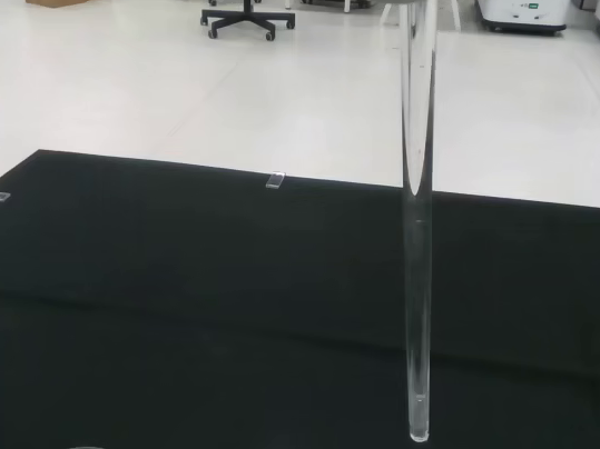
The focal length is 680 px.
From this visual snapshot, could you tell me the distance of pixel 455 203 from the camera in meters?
0.89

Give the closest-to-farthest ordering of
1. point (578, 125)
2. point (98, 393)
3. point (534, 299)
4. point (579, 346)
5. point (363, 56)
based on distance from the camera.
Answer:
point (98, 393)
point (579, 346)
point (534, 299)
point (578, 125)
point (363, 56)

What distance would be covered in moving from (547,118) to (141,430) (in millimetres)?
3109

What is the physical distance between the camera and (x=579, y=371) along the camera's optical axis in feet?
1.99

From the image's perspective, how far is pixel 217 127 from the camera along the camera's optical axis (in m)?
3.12

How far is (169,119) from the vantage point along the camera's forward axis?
3190 millimetres

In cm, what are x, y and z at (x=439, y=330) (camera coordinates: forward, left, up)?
(64.8, -13.2, -10.1)

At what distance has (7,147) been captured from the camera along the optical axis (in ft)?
9.34

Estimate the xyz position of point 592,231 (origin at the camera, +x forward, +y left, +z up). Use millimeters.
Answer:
(838, -356, -9)

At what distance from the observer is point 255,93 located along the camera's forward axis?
3.58 m

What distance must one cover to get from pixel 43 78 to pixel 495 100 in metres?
2.38

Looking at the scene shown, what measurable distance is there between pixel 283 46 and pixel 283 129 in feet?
5.02

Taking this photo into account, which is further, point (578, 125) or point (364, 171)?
point (578, 125)

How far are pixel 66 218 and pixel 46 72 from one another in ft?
10.66

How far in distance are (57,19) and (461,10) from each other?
3.06m

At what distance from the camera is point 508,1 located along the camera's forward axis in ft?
15.54

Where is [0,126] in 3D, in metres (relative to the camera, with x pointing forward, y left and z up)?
(3.043, 1.334, 0.440)

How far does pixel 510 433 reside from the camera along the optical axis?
1.758ft

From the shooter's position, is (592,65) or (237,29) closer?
(592,65)

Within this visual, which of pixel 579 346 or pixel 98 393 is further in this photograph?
pixel 579 346

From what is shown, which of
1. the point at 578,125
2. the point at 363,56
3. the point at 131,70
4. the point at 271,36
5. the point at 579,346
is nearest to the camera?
the point at 579,346

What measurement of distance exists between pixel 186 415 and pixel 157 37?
4.34 metres

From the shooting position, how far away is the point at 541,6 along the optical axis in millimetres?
4679
